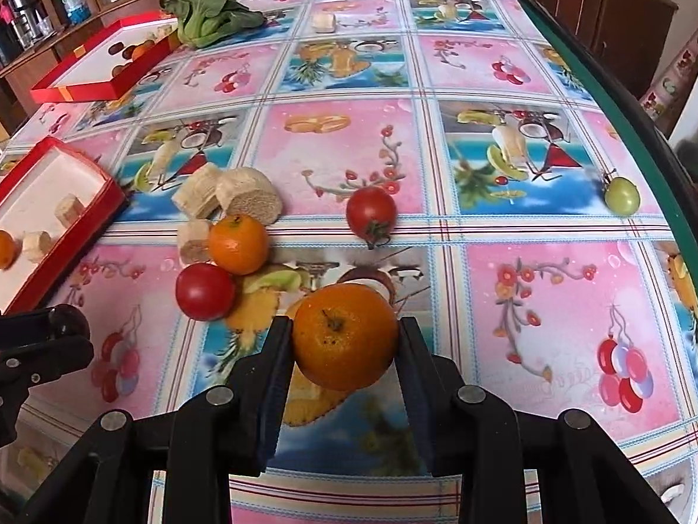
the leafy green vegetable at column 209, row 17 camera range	16.0 in
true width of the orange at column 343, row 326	1.3 in
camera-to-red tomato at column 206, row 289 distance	6.9 in
